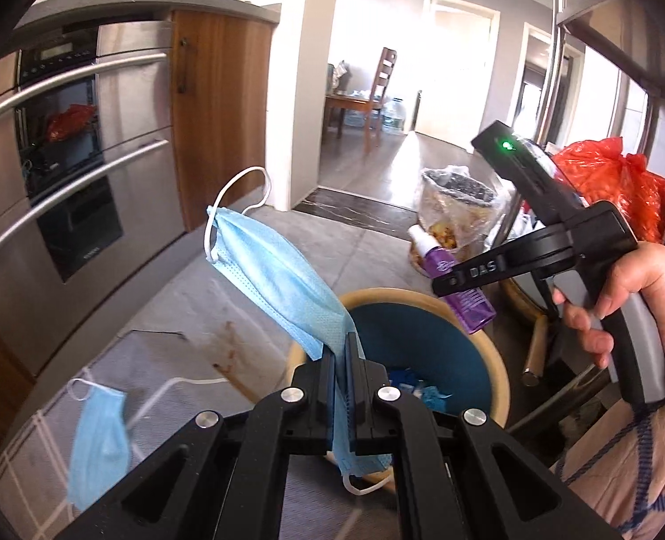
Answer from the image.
Which sits in front relative to the camera, the spot at pixel (472, 102) or the spot at pixel (190, 414)? the spot at pixel (190, 414)
Which is nearer to the camera, would you say: the spot at pixel (414, 379) or the spot at pixel (459, 206)? the spot at pixel (414, 379)
camera to the spot at pixel (423, 58) distance pls about 250.1 centimeters
what is distance between the spot at pixel (119, 402) and the spot at pixel (414, 379) about 39.7 centimeters
If you measured from the camera, would the spot at pixel (511, 289) or the spot at pixel (119, 402) be closer? the spot at pixel (119, 402)
